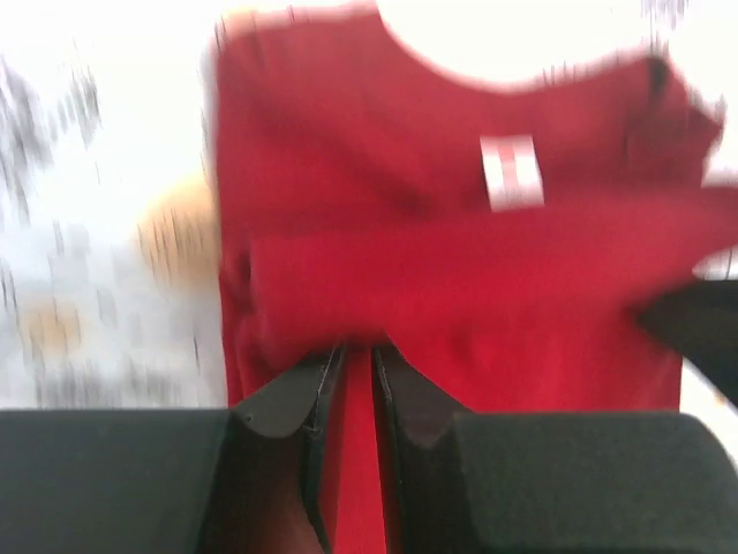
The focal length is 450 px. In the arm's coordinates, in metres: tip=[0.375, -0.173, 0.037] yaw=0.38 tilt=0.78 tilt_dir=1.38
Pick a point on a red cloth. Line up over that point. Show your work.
Red cloth: at (364, 236)
Going straight down, the gripper lands at: (355, 335)
Error right in the picture ≈ -0.001 m
Error up in the picture ≈ 0.034 m
Picture right, in the arm's axes = (cos(yaw), sin(yaw)) = (cos(0.38), sin(0.38)) = (0.929, 0.371)
Picture up, in the arm's axes = (-sin(yaw), cos(yaw)) = (-0.371, 0.929)
Move = error right × picture right + error up × picture up = -0.001 × (0.929, 0.371) + 0.034 × (-0.371, 0.929) = (-0.014, 0.031) m
New position = tip + move = (0.375, -0.173) + (-0.014, 0.031) = (0.361, -0.142) m
Distance to move = √((-0.014)² + 0.031²) = 0.034 m
Lined up to begin with (within 0.02 m)? 0.034 ≥ 0.02, so no
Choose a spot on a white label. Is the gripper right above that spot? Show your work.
White label: at (509, 158)
Going straight down, the gripper lands at: (355, 335)
Error right in the picture ≈ 0.069 m
Error up in the picture ≈ 0.057 m
Picture right, in the arm's axes = (cos(yaw), sin(yaw)) = (cos(0.38), sin(0.38)) = (0.929, 0.371)
Picture up, in the arm's axes = (-sin(yaw), cos(yaw)) = (-0.371, 0.929)
Move = error right × picture right + error up × picture up = 0.069 × (0.929, 0.371) + 0.057 × (-0.371, 0.929) = (0.043, 0.079) m
New position = tip + move = (0.375, -0.173) + (0.043, 0.079) = (0.418, -0.094) m
Distance to move = √(0.043² + 0.079²) = 0.090 m
Lined up (within 0.02 m)? 0.090 ≥ 0.02, so no
